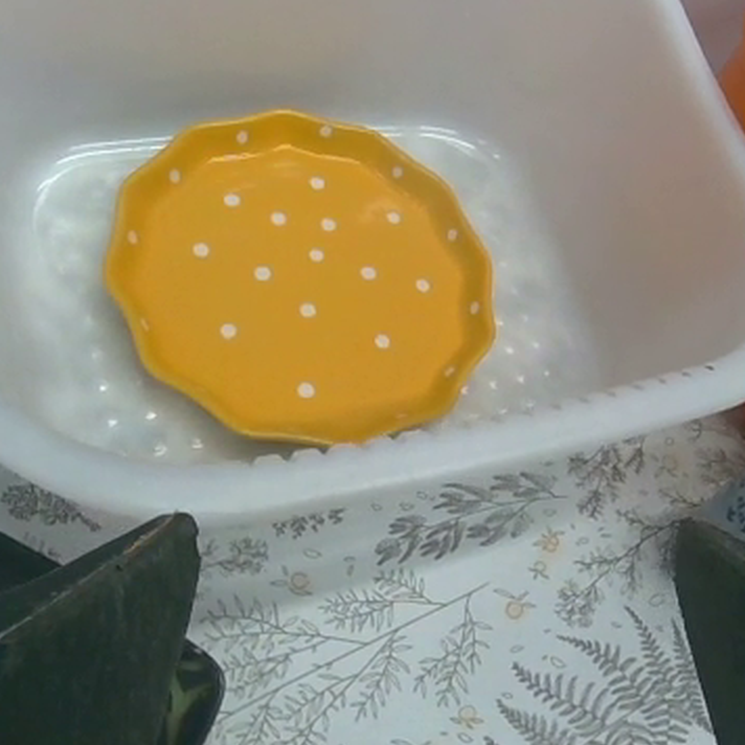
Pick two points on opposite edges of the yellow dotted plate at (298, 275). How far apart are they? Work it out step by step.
Actual size ≈ 19.4 cm
Edge pixels: (107, 277), (490, 277)
Apparent size = 490 - 107 = 383 px
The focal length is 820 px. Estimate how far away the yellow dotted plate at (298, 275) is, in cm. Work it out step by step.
Distance from the camera = focal length * actual size / apparent size = 820 * 19.4 / 383 = 41.5 cm
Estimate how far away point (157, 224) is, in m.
0.406
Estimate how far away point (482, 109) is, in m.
0.479
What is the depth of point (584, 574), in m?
0.428
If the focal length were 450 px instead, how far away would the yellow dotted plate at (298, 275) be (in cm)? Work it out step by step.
Distance from the camera = focal length * actual size / apparent size = 450 * 19.4 / 383 = 22.8 cm
